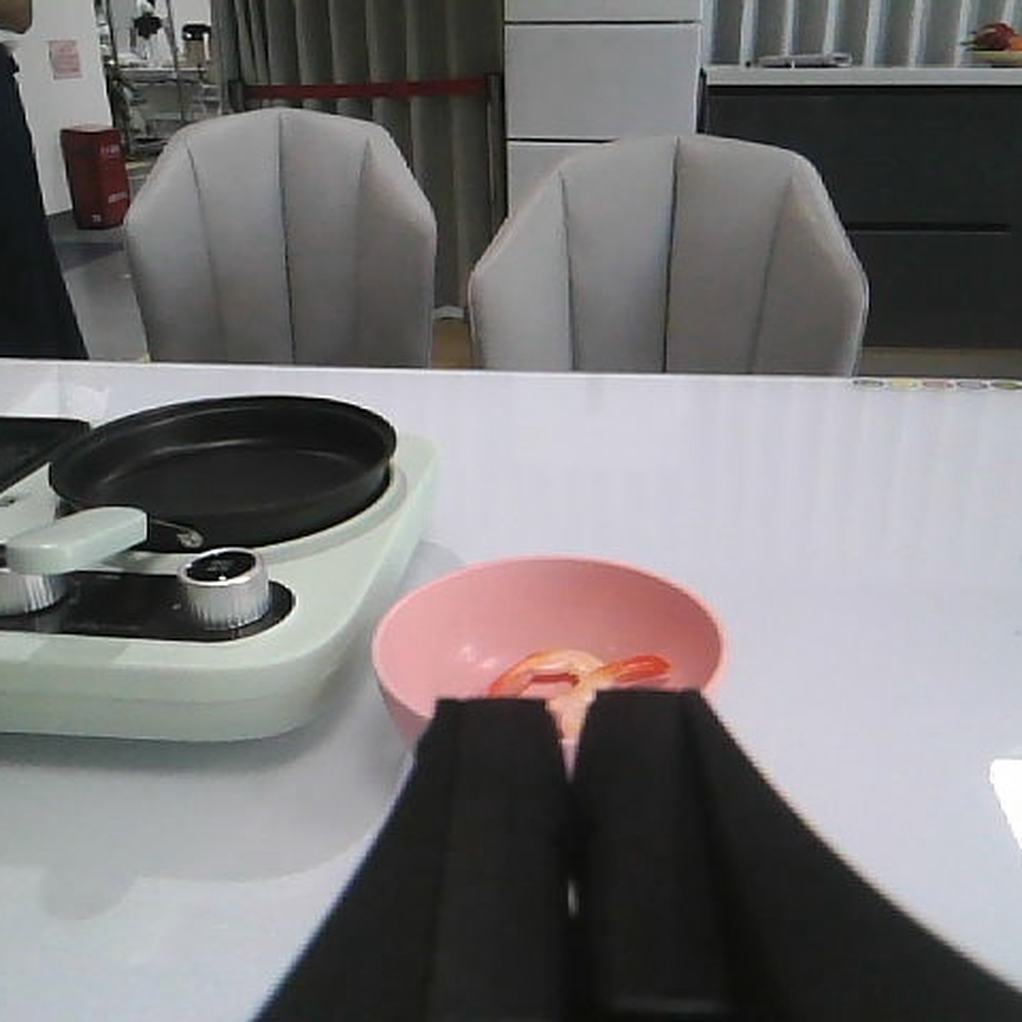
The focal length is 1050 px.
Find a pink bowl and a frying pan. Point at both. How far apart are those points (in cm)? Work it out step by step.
Pink bowl: pixel (477, 618), depth ≈ 44.1 cm
Frying pan: pixel (222, 469), depth ≈ 55.7 cm
Gap in the image plane ≈ 15.7 cm
Depth gap = 55.7 - 44.1 = 11.6 cm
Total distance = sqrt(gap in the image plane^2 + depth gap^2) = sqrt(15.7^2 + 11.6^2) = 19.5 cm
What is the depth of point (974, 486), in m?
0.68
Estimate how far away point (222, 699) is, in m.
0.38
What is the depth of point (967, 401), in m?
0.83
